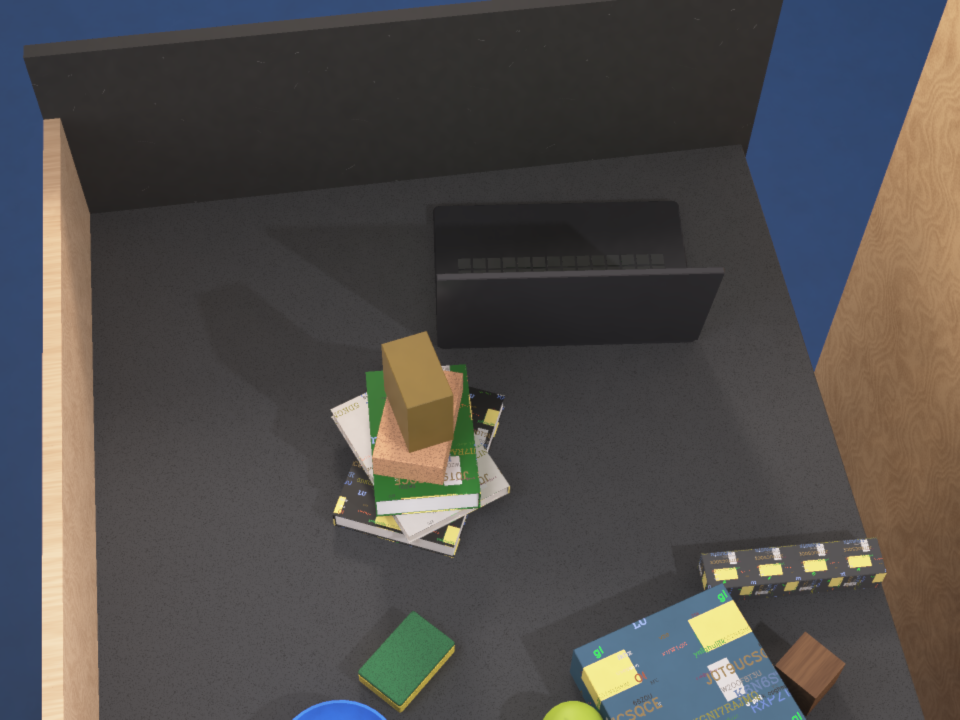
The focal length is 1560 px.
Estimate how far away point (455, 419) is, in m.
1.762
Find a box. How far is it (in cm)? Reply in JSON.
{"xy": [418, 391], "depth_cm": 164.1}
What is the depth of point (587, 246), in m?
2.001
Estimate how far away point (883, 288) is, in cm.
231.6
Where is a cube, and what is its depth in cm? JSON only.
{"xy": [808, 672], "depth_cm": 164.4}
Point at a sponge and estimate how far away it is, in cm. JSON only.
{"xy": [406, 661], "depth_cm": 167.4}
